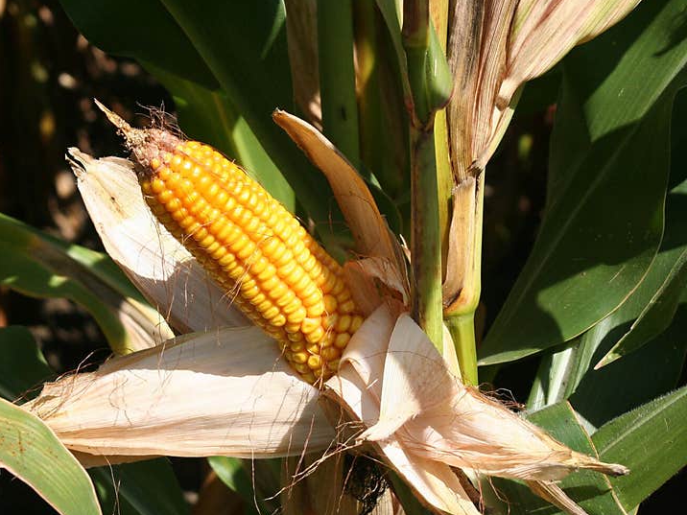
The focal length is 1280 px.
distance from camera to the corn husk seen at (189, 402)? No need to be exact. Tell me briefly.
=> The depth is 0.73 m.
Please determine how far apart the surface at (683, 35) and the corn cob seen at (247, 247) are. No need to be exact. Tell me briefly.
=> Best guess: 0.34 m.
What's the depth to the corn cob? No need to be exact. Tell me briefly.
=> Around 0.68 m.
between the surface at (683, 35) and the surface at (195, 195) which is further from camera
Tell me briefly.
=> My answer is the surface at (683, 35).
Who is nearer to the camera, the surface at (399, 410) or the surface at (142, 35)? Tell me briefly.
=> Pretty sure it's the surface at (399, 410).
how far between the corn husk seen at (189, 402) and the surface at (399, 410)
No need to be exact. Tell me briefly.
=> Roughly 0.13 m.
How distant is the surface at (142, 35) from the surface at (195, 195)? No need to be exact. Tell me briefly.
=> That's roughly 0.25 m.
